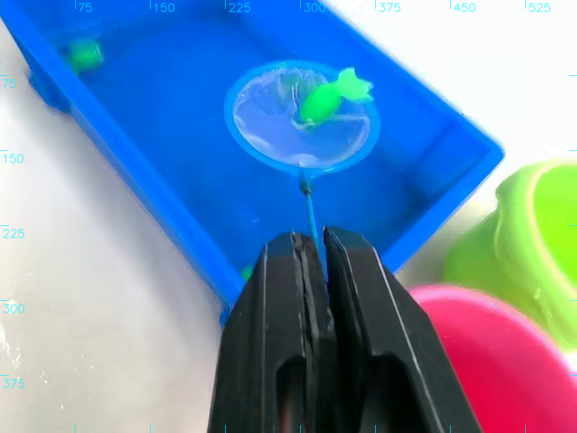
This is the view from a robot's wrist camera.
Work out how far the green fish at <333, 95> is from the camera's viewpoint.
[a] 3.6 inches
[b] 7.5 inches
b
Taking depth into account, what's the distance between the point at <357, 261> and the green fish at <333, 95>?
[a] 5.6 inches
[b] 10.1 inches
a
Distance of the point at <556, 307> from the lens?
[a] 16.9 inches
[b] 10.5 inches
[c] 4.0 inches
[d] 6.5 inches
d
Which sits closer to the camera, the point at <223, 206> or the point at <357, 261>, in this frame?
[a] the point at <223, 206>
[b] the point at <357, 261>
b
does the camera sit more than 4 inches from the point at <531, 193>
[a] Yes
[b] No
a
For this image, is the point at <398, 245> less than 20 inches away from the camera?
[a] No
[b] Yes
b
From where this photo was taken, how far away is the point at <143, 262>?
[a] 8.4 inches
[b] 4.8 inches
a
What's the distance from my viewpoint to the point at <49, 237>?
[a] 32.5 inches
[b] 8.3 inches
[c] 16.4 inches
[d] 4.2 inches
b
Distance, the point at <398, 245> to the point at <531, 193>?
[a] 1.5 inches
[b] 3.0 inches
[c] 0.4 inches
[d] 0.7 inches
b
